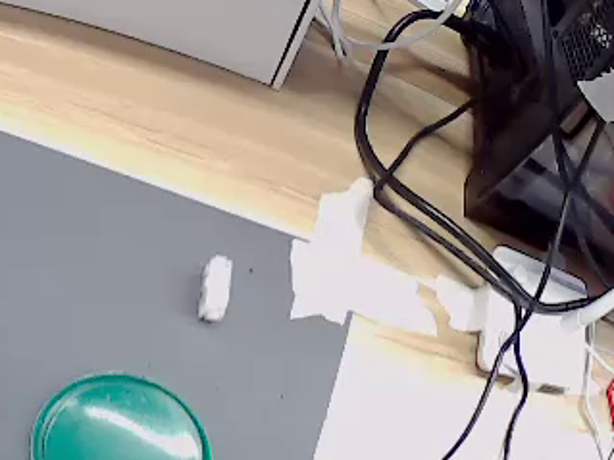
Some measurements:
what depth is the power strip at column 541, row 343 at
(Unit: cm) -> Close to 31.3 cm.
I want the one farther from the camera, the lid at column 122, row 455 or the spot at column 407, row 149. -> The spot at column 407, row 149 sits farther back.
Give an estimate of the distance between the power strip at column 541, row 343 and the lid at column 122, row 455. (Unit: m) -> Roughly 0.262 m.
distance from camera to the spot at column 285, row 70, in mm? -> 328 mm, roughly.
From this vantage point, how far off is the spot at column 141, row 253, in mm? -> 273 mm from the camera.
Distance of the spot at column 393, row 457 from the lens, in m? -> Approximately 0.269 m.
